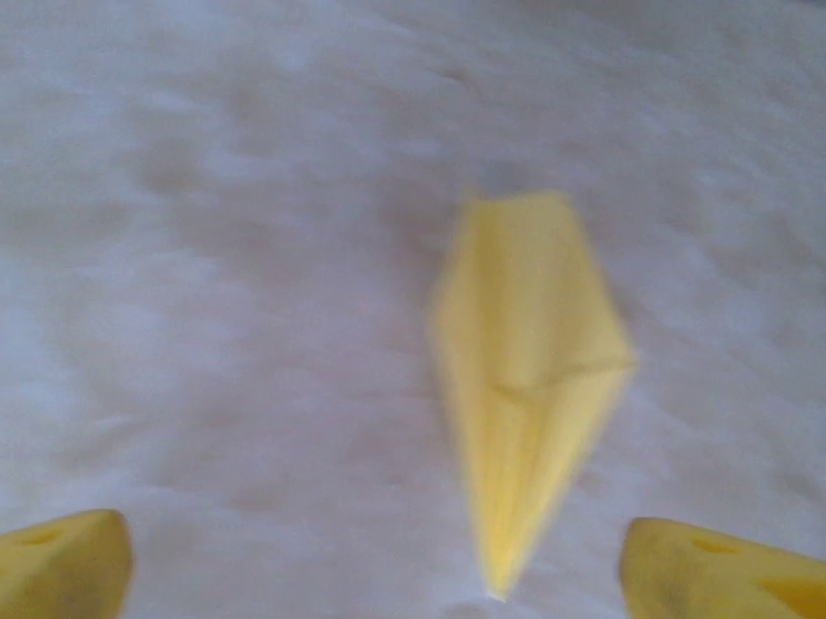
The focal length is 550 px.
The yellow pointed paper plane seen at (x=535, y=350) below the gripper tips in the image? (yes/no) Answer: no
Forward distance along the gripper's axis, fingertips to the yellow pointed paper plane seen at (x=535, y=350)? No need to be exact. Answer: approximately 7 inches
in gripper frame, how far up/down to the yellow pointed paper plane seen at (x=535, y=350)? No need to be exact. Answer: 2 inches down
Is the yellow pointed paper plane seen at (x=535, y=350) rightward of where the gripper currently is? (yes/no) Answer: yes
